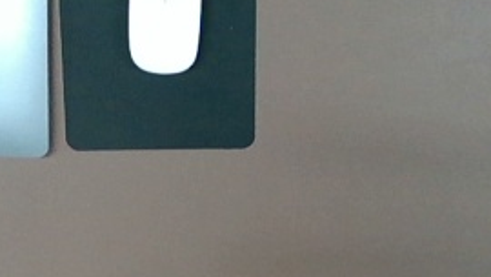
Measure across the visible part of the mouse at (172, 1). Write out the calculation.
Actual size: about 5.9 cm
Edge pixels: (130, 1), (200, 1)
Size in the image = 200 - 130 = 70 px
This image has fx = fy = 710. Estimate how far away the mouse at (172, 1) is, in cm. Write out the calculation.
Depth = focal length * actual size / size in the image = 710 * 5.9 / 70 = 59.8 cm
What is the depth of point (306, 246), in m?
0.633
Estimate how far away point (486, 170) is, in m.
0.612
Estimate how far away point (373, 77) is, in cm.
59.6
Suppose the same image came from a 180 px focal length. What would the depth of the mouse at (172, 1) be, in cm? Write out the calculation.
Depth = focal length * actual size / size in the image = 180 * 5.9 / 70 = 15.2 cm
